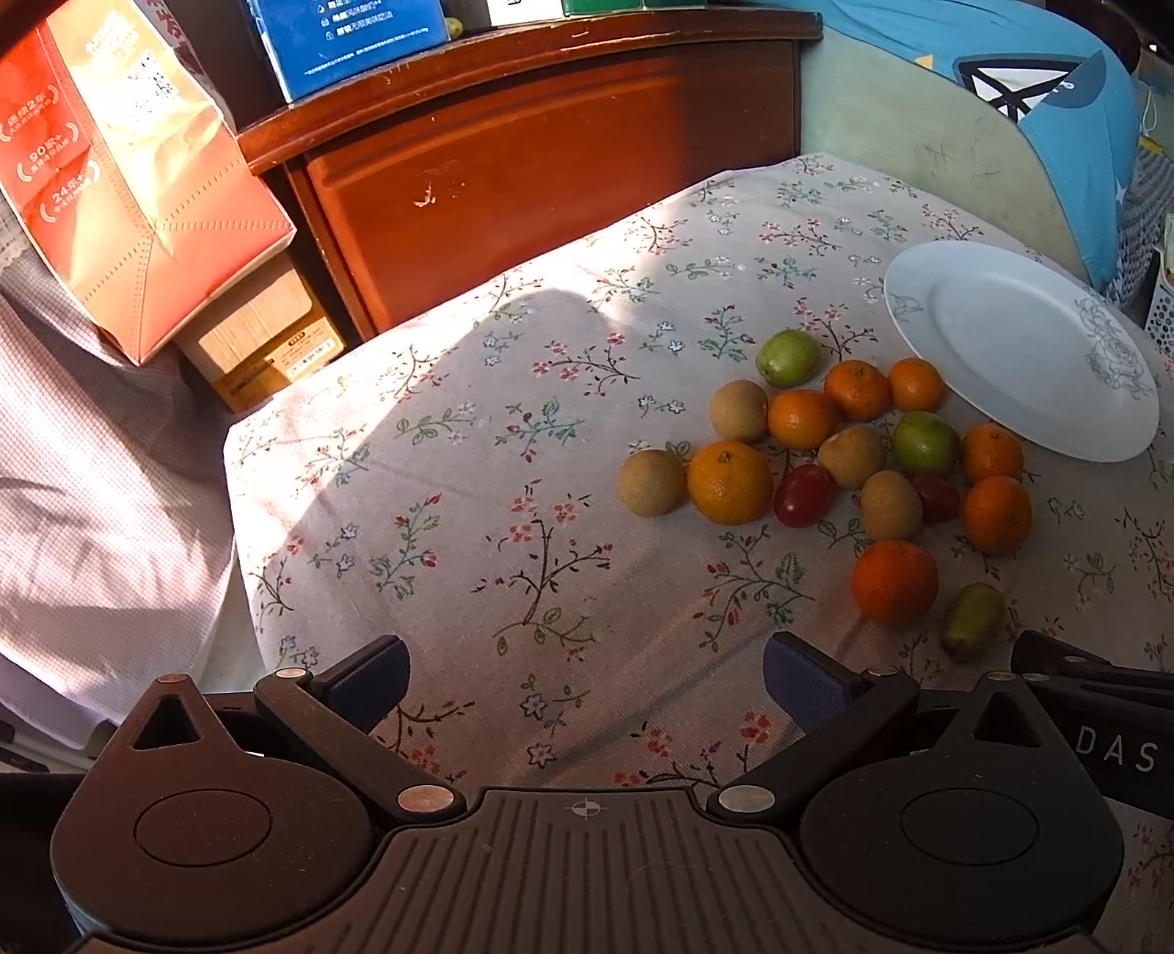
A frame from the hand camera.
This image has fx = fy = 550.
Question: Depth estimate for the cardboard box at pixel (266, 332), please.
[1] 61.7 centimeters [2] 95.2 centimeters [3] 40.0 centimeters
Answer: [3]

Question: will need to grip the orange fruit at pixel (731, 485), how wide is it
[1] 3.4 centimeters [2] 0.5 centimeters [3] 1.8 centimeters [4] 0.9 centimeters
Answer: [1]

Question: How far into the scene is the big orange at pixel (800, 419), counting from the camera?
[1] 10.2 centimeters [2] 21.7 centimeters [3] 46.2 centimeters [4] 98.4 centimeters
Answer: [2]

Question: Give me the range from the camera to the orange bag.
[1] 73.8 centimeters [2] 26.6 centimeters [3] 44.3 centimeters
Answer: [2]

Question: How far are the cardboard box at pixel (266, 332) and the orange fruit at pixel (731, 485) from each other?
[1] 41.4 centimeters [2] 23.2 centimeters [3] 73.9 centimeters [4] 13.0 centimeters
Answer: [1]

